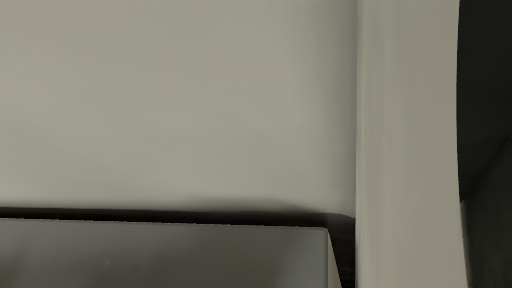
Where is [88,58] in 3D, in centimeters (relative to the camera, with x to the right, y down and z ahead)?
(-9.7, -4.9, 21.8)

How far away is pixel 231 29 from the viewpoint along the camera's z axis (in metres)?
0.187

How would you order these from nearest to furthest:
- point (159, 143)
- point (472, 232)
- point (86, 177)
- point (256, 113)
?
point (256, 113)
point (159, 143)
point (472, 232)
point (86, 177)

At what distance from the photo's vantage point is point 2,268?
48.6cm

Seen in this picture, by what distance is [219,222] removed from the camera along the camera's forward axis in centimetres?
52.3

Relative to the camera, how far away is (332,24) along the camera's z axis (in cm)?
17.8

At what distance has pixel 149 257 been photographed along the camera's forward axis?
448mm

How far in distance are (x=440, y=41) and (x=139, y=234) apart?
48.4 cm

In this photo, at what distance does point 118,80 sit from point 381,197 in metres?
0.209

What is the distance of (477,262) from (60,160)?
39.4 cm

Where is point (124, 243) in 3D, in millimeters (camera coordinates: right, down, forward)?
(-162, 122, 463)

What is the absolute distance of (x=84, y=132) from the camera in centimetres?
30.6

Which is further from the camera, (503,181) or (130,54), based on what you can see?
(503,181)

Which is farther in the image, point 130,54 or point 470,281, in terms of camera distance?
point 470,281

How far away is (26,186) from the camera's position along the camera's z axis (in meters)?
0.453

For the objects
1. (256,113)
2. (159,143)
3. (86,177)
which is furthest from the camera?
(86,177)

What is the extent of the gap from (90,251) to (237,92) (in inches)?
13.64

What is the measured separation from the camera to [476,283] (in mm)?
330

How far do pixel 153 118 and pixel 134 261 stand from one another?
0.808ft

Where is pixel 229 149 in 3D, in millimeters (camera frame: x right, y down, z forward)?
(-22, 5, 310)

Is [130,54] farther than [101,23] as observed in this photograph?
Yes

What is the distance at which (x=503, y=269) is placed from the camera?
0.886 feet

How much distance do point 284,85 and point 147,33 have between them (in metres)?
0.082
